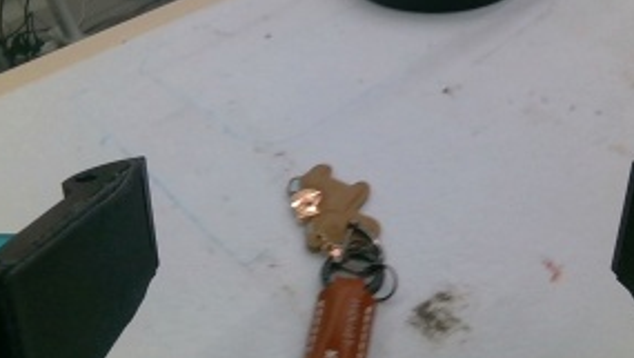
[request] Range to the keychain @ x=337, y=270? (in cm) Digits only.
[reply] 21.3
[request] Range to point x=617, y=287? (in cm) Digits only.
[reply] 19.4
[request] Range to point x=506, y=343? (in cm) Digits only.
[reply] 18.4
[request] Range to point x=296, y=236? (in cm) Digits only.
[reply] 23.2
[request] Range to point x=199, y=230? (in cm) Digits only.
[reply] 24.2
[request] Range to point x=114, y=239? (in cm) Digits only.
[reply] 7.9
